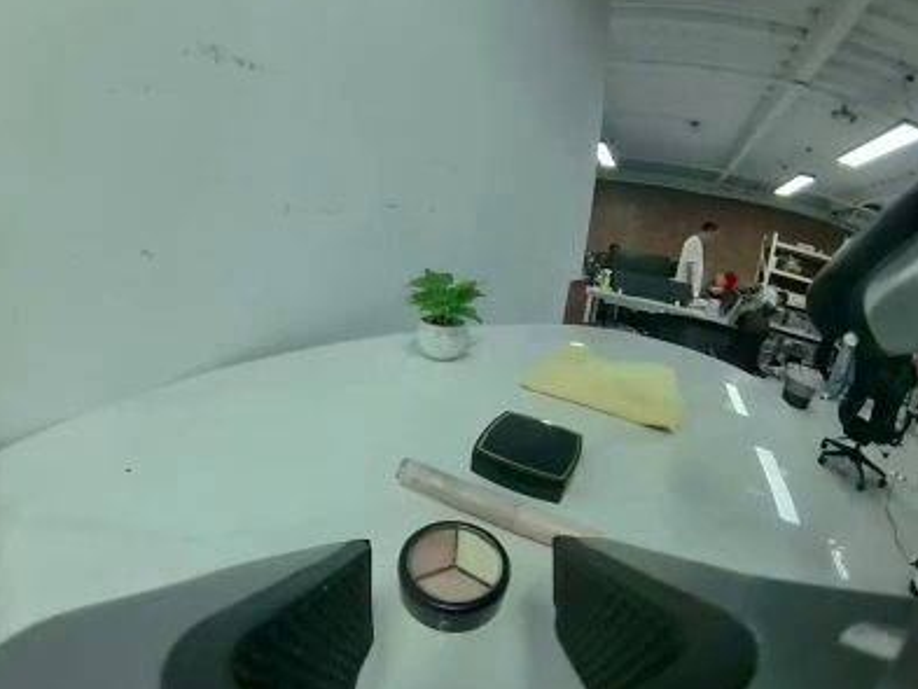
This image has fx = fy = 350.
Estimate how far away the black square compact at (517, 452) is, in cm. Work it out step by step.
Physical span ≈ 6.7 cm
Opposite edges: (478, 439), (575, 471)
Apparent span = √((575 - 478)² + (471 - 439)²) = 102 px
Distance = focal length · physical span / apparent span = 350 · 6.7 / 102 = 23.0 cm
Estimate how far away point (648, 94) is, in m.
2.74
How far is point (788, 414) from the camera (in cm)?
37.2
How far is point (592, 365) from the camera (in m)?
0.43
